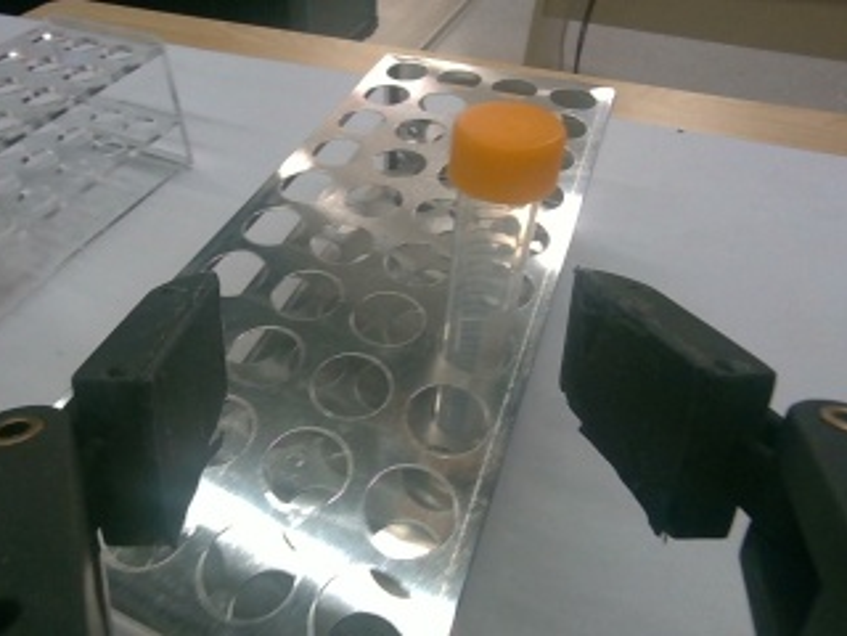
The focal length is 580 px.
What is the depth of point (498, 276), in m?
0.122
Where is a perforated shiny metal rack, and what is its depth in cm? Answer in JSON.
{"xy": [345, 496], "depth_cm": 11.8}
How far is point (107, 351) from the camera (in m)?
0.077
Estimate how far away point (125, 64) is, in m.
0.270
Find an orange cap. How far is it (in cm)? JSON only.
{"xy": [509, 133], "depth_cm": 10.3}
